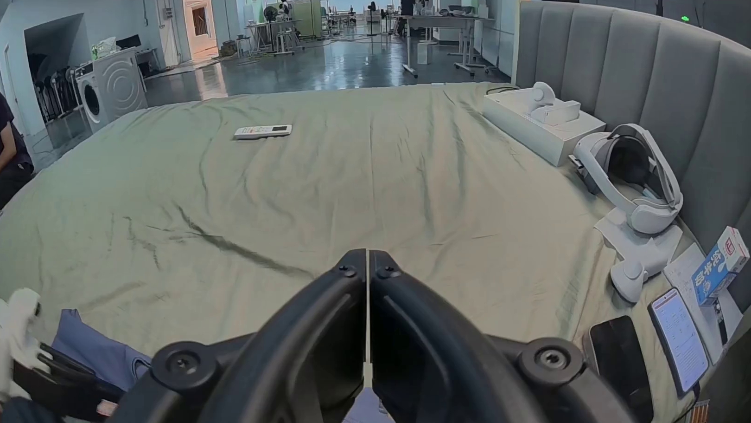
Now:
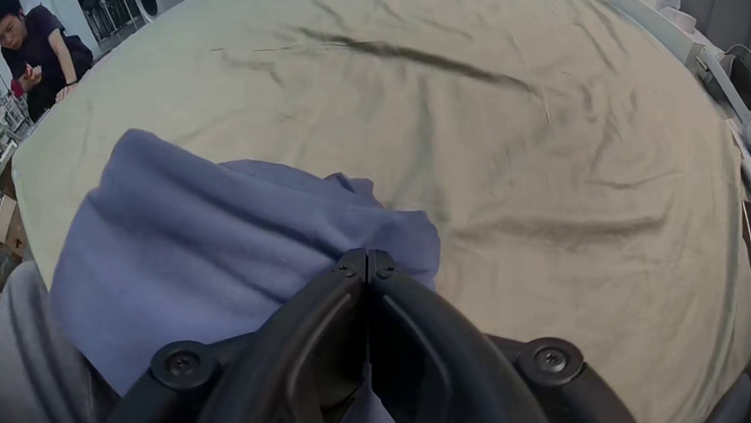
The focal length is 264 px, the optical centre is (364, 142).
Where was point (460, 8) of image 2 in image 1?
[304, 177]
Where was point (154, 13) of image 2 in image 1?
[96, 112]
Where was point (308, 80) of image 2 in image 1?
[173, 266]
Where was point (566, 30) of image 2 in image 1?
[400, 183]
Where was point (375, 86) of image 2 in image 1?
[208, 276]
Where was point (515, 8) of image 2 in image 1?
[360, 164]
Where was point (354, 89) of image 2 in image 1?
[196, 278]
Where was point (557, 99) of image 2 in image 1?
hidden
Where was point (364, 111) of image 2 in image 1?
[197, 298]
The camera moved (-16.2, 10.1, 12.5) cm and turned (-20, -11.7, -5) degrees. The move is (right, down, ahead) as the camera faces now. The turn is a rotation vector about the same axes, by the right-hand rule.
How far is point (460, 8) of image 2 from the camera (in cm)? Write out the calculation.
Same point in image 1: (304, 177)
Lens distortion: too large to triangulate
Depth by eye ≈ 37.2 cm
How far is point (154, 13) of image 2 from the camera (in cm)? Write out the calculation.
Same point in image 1: (96, 112)
Lens distortion: too large to triangulate
Depth by eye ≈ 189.3 cm
